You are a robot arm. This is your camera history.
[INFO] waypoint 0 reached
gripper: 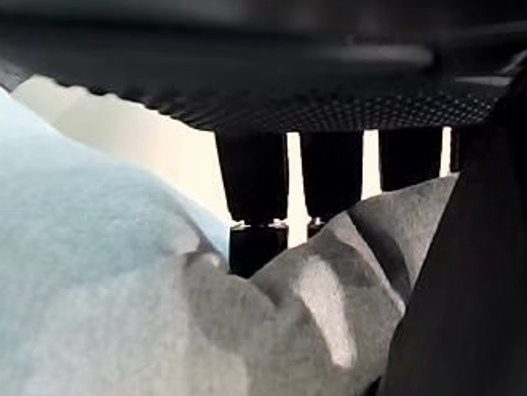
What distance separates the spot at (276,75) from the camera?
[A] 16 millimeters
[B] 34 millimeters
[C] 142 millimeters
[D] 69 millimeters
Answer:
[D]
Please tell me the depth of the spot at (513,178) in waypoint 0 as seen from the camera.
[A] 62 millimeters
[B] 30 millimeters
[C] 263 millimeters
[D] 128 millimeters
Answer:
[A]
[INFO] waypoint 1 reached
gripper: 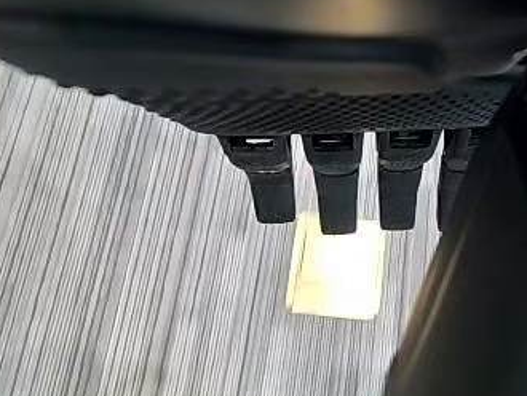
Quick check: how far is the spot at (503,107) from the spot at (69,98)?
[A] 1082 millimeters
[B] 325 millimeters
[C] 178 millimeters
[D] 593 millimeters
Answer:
[D]
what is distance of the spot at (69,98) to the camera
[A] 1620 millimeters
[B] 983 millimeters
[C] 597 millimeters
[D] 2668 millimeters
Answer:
[C]
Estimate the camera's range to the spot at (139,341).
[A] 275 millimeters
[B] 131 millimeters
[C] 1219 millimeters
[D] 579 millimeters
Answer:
[D]
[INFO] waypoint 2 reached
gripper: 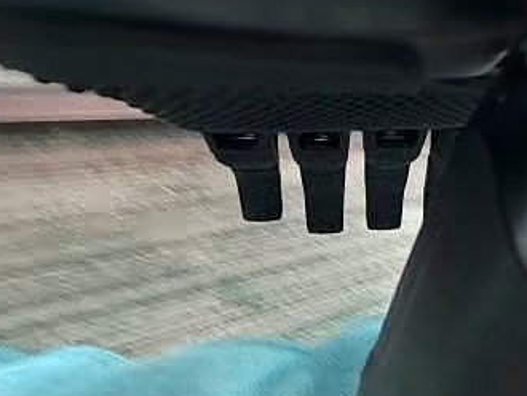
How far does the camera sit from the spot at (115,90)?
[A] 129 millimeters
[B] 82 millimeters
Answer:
[B]
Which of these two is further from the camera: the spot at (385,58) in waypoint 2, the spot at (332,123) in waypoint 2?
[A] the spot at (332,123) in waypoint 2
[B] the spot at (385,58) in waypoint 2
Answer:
[A]
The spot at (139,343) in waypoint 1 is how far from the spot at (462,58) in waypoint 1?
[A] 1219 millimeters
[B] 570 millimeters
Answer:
[B]
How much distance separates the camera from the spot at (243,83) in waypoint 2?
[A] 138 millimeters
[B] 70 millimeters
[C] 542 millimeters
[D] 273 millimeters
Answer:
[B]
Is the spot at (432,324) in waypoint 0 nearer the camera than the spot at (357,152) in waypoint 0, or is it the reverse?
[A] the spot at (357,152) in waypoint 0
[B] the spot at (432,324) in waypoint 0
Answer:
[B]
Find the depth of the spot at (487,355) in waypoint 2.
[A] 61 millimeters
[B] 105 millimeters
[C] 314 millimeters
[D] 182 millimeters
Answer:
[A]
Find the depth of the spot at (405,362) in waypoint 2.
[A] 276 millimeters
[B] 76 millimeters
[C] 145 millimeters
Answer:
[B]
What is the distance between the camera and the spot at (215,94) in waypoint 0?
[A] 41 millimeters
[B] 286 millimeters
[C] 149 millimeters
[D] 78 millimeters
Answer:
[D]
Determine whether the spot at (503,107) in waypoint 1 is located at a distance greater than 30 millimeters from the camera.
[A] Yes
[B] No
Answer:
[A]
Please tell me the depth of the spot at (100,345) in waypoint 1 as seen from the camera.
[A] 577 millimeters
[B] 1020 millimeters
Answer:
[A]
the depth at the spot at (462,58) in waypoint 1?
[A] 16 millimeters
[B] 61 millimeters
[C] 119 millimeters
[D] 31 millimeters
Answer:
[B]
